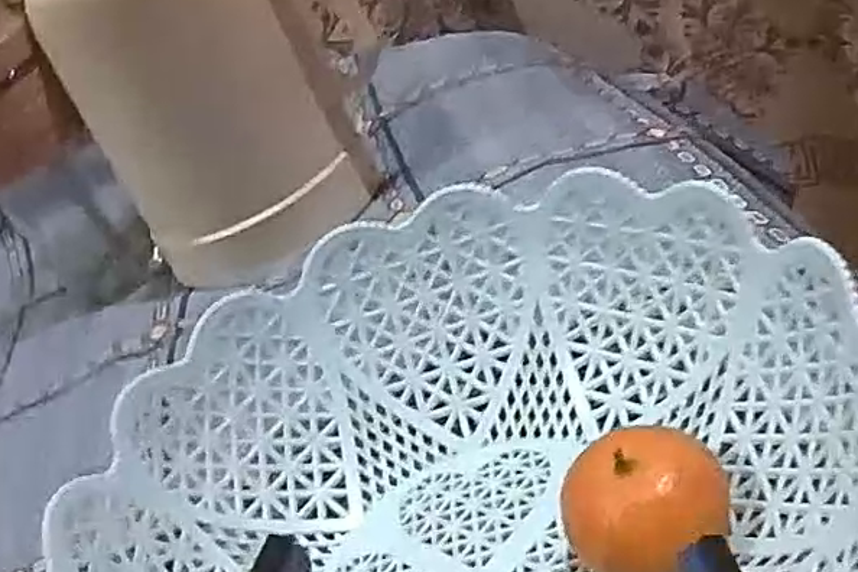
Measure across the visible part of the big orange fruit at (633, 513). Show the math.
Physical size ~ 3.8 cm
Edges: (585, 564), (701, 444)
Apparent size = sqrt((701 - 585)**2 + (564 - 444)**2) = 167 px
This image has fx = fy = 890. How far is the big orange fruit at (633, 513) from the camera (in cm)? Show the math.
Distance from the camera = focal length * physical size / apparent size = 890 * 3.8 / 167 = 20.3 cm
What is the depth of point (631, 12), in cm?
57.4
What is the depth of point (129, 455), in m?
0.247
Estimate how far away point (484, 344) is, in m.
0.276
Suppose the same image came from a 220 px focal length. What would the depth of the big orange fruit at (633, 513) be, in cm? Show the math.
Distance from the camera = focal length * physical size / apparent size = 220 * 3.8 / 167 = 5.0 cm
